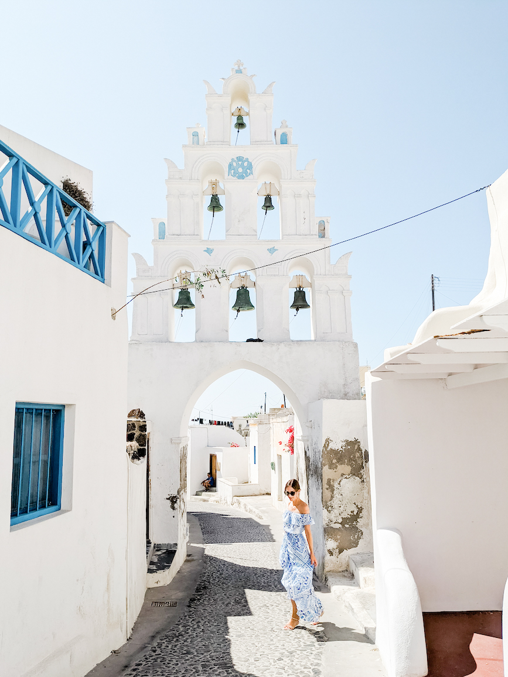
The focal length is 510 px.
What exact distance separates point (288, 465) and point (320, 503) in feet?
23.9

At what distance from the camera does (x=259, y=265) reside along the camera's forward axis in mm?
9172

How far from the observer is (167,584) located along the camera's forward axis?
7.23 meters

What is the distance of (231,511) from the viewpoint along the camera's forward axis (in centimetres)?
1630

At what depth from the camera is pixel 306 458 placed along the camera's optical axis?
8781 millimetres

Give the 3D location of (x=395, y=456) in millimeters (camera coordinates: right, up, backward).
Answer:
(1271, -1063, -4555)

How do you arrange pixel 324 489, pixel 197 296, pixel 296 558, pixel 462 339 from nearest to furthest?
pixel 462 339
pixel 296 558
pixel 324 489
pixel 197 296

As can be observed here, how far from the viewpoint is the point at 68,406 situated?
13.8ft

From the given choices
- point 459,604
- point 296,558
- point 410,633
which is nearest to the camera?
point 410,633

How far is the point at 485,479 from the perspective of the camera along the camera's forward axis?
4531 millimetres

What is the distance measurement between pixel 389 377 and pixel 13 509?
319 cm

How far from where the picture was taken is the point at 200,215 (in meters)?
9.46

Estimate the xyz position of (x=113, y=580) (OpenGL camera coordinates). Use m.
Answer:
(-1.34, -2.30, -4.81)

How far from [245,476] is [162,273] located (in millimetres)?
15541

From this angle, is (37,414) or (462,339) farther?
(37,414)

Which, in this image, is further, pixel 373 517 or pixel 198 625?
pixel 198 625

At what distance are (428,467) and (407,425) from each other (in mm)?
410

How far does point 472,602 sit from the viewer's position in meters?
4.32

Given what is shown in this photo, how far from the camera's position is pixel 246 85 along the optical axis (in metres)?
9.67

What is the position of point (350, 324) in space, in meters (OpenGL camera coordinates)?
(1.75, 0.26, -9.13)

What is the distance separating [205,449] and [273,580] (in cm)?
1787

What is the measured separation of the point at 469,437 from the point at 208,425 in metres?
22.6

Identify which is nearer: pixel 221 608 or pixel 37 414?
pixel 37 414
